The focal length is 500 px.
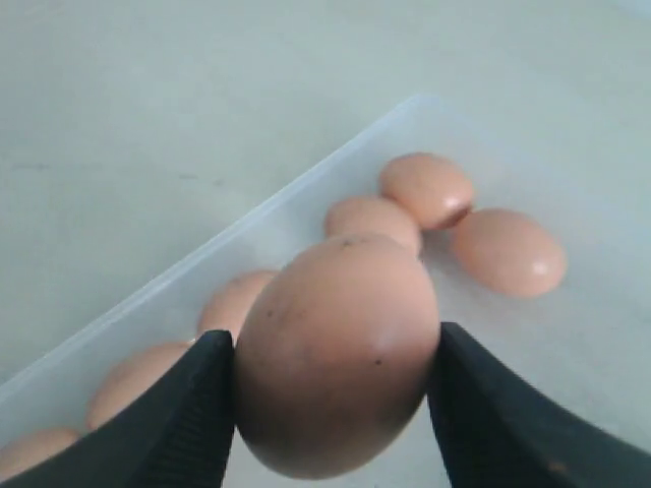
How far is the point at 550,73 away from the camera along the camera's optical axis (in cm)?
39.1

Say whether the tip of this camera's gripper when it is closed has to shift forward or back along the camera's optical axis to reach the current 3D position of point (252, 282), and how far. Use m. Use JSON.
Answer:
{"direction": "forward", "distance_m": 0.139}

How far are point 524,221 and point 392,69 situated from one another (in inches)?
7.69

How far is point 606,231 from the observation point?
0.311m

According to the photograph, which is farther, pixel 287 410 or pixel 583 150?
pixel 583 150

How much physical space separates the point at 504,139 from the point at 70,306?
0.306m

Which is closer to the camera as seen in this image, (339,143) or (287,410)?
(287,410)

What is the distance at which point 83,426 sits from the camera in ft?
0.868

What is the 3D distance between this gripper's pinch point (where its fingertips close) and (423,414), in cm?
15.9

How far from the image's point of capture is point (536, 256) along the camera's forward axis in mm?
254

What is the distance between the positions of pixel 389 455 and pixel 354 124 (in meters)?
0.228

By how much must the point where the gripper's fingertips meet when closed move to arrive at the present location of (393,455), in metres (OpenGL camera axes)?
(0.032, -0.080, -0.128)

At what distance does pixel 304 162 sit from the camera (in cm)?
35.9

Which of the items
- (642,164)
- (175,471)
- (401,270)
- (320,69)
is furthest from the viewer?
(320,69)

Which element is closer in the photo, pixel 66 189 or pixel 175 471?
pixel 175 471

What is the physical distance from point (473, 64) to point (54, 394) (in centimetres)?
36.9

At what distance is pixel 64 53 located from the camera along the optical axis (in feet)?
1.472

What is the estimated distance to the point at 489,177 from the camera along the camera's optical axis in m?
0.340

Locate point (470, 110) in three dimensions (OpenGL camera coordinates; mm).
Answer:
(110, 86, -376)

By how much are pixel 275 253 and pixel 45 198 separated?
172mm

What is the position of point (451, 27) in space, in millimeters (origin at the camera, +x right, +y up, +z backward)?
(108, 168, -430)

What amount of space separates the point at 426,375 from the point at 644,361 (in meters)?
0.222

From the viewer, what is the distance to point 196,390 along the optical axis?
0.089 metres

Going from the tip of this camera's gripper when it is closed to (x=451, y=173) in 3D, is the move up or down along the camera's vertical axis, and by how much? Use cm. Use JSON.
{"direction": "up", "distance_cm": 6.3}

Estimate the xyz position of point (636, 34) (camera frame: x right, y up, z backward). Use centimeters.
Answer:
(25.3, 15.4, -40.9)

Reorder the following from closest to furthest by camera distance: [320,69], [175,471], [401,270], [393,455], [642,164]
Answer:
[175,471]
[401,270]
[393,455]
[642,164]
[320,69]

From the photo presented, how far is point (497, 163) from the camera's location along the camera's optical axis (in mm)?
347
